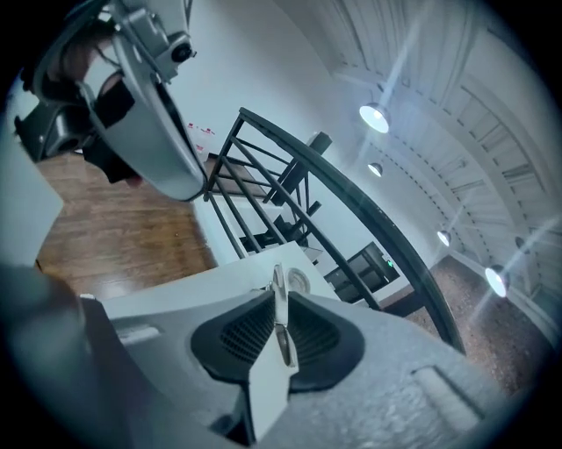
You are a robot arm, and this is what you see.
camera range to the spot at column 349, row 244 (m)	5.47
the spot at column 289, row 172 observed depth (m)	1.77
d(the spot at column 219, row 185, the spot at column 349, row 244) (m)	5.76
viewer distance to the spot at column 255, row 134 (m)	2.11
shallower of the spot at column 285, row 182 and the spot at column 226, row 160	spot at column 226, row 160
